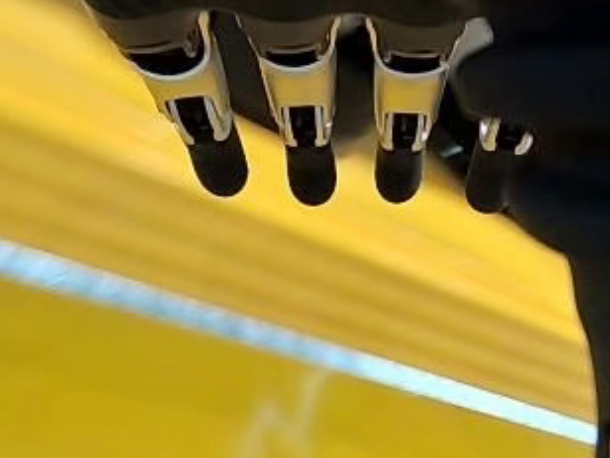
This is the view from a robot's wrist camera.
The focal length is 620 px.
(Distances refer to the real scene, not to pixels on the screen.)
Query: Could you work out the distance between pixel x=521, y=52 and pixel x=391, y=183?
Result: Looks like 121 mm.
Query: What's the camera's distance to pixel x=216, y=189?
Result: Roughly 166 mm.
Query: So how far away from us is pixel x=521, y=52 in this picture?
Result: Approximately 61 mm.
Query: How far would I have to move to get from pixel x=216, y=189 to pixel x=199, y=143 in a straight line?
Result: Looks like 13 mm.
